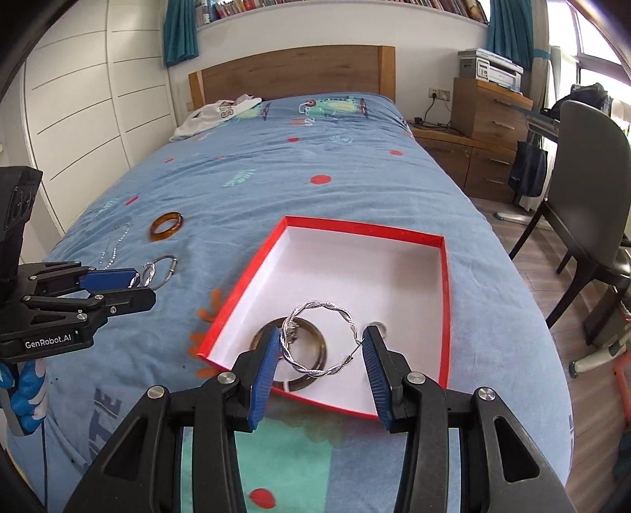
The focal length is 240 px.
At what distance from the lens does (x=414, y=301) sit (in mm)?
243

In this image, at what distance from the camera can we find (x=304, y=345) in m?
0.222

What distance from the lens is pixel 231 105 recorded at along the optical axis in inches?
48.30

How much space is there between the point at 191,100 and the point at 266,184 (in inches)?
73.79

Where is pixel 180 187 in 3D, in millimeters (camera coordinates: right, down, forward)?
(-363, -212, 529)

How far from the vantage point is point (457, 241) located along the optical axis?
0.316 meters

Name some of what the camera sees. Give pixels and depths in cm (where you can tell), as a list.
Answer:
- blue bedspread (276,166): 57.0 cm
- red box (444,300): 20.9 cm
- wooden dresser (489,118): 103.3 cm
- wooden headboard (292,73): 128.8 cm
- chair (588,205)

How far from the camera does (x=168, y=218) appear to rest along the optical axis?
40.9cm

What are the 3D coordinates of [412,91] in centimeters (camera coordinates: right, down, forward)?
(66.0, -128.2, 131.7)

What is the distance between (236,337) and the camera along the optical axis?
23.2cm

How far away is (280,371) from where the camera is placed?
20.5 centimetres

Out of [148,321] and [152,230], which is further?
[152,230]

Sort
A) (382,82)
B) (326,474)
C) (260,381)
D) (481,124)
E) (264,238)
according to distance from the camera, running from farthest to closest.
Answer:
(382,82), (481,124), (264,238), (326,474), (260,381)

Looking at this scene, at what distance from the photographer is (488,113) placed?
1.009 m

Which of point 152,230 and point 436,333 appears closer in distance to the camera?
point 436,333

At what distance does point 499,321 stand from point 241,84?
1.989m

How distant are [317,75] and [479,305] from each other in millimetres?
1747

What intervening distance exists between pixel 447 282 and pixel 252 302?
0.205 m
